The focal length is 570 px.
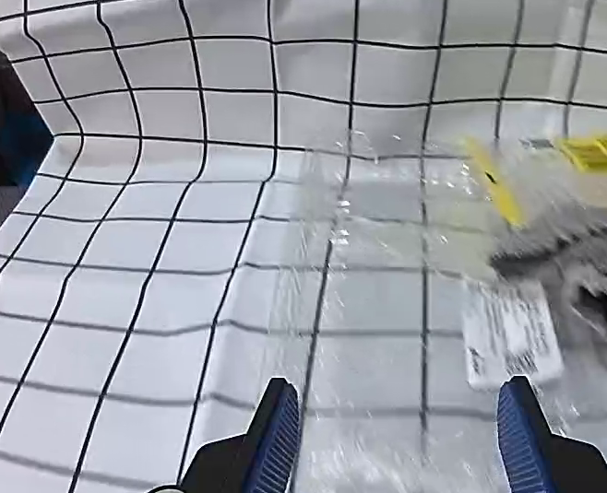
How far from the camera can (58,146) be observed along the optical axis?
37.8cm

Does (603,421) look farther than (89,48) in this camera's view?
No

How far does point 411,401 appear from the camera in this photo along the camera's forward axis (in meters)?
0.21

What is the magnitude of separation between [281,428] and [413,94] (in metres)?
0.26

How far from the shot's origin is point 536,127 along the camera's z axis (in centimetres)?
33.8

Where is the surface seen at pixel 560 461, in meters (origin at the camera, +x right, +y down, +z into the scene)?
(0.041, 0.036, 0.082)

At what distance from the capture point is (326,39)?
299 mm

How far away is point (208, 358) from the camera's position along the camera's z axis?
244 mm

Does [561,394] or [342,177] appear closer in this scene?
[561,394]

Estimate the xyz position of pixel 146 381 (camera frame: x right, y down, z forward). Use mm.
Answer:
(-71, 59, 242)

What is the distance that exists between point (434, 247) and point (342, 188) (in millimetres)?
71

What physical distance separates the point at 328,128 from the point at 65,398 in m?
0.21

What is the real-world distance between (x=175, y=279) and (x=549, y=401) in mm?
187

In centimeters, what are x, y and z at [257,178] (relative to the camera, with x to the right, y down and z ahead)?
(-2.8, -4.1, 34.7)

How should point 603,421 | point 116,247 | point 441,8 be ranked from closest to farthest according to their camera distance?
point 603,421 → point 441,8 → point 116,247

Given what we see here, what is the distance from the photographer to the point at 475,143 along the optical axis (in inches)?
13.40

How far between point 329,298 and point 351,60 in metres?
0.14

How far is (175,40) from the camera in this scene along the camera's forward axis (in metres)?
0.30

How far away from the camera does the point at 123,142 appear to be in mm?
373

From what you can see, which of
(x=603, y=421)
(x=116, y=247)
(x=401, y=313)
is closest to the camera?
(x=603, y=421)

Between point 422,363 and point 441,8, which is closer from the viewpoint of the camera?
point 422,363

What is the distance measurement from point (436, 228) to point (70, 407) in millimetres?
202

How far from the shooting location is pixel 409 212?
0.999 feet
